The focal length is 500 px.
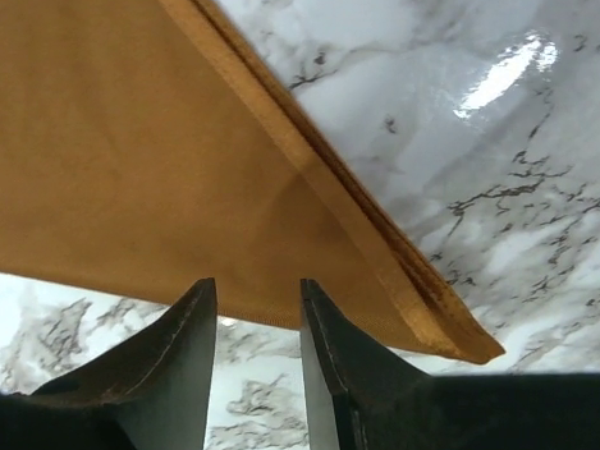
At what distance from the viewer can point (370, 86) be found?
15.6 cm

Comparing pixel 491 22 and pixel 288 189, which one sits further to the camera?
pixel 288 189

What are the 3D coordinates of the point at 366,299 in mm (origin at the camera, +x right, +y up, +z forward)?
(24, -27, 183)

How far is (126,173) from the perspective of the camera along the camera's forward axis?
0.176 m

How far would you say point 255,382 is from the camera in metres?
0.217

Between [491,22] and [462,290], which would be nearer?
[491,22]

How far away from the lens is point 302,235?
0.176m

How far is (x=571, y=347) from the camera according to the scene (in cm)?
18.7

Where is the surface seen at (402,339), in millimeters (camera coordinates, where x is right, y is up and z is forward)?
(37, -42, 185)

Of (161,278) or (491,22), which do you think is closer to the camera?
(491,22)

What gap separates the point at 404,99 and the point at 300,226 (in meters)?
0.054

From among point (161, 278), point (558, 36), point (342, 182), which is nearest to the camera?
point (558, 36)

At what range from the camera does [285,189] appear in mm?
169

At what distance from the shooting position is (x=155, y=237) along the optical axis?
18.5 cm

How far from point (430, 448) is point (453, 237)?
14.6cm

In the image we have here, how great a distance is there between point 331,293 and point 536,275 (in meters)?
0.071

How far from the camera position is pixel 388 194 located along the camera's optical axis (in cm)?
17.0

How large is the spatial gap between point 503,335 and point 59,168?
0.175 metres

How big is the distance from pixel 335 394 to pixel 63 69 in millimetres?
146

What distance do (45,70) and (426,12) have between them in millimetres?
123

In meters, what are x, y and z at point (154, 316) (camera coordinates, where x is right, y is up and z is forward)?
(-0.061, -0.038, 0.208)

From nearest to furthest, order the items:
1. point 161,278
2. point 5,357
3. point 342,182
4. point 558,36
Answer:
point 558,36, point 342,182, point 161,278, point 5,357

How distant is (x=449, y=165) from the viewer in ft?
0.536
